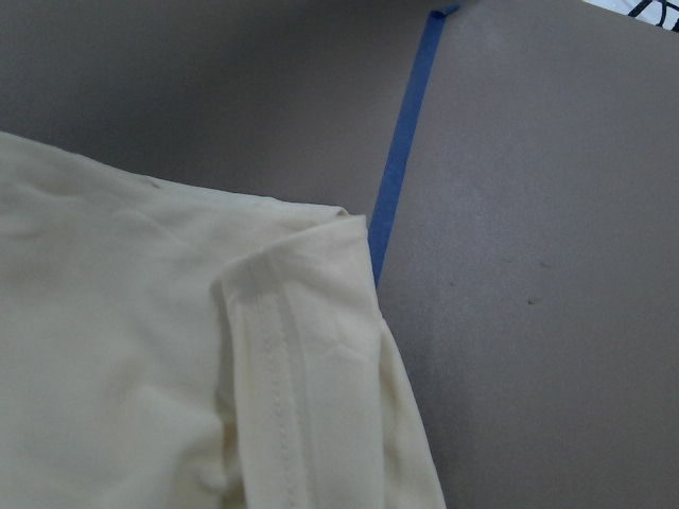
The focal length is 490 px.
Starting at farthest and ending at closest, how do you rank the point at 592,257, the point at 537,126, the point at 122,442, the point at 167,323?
1. the point at 537,126
2. the point at 592,257
3. the point at 167,323
4. the point at 122,442

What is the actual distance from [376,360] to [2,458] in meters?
0.127

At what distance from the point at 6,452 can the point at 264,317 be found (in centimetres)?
9.3

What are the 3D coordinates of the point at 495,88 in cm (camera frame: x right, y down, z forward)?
(8.6, -9.1, 27.0)

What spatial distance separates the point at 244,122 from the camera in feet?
0.778

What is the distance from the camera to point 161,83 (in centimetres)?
23.8

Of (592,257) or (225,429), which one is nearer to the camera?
(225,429)

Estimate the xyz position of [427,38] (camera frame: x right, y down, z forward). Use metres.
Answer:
(0.049, -0.121, 0.277)

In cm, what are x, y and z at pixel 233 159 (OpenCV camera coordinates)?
(-5.0, -4.4, 22.8)

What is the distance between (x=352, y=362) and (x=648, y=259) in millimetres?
164

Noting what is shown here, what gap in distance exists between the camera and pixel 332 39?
0.874ft

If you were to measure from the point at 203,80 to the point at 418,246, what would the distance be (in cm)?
13.4

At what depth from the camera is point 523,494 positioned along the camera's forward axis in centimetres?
18.9

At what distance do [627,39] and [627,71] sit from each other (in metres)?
0.028

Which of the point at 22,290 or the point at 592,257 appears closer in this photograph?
the point at 22,290

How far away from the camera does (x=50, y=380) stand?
6.66 inches

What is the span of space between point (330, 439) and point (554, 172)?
0.580ft

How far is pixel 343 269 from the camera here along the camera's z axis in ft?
0.624

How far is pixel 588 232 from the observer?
0.795 feet

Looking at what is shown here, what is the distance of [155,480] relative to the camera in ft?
0.528

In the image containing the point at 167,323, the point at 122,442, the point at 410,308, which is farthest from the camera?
the point at 410,308

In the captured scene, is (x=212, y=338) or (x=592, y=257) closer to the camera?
(x=212, y=338)

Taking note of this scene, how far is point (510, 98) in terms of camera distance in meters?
0.270
